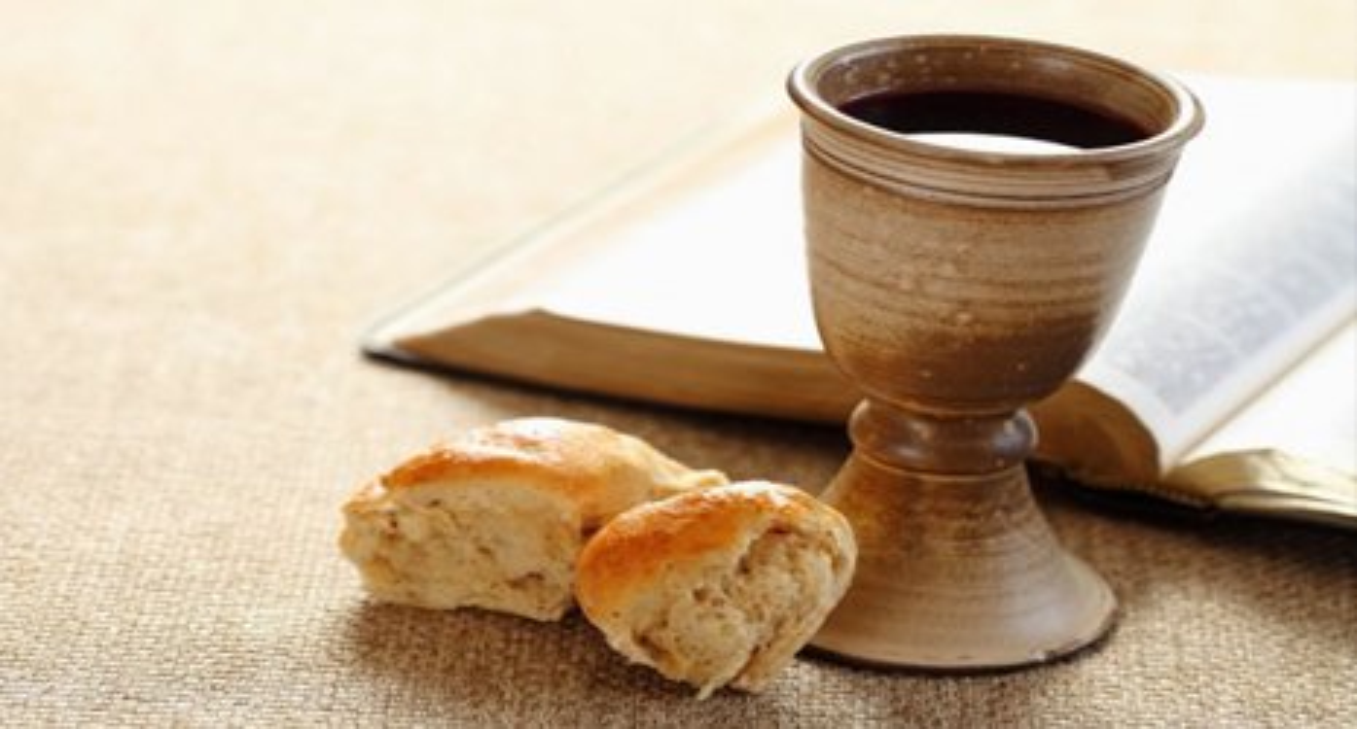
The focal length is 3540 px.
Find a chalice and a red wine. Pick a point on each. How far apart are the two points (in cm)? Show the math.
Chalice: at (970, 322), depth ≈ 80.4 cm
Red wine: at (993, 118), depth ≈ 84.2 cm
Difference across the image ≈ 5.0 cm
Depth difference = 84.2 − 80.4 = 3.8 cm
Distance = √(difference across the image² + depth difference²) = √(5.0² + 3.8²) = 6.3 cm
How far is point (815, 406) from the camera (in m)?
0.952
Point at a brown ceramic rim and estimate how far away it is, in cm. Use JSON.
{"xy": [996, 164], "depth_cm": 77.6}
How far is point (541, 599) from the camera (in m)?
0.850
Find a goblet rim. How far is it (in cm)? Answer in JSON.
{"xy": [993, 156], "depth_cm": 77.5}
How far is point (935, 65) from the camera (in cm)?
84.2
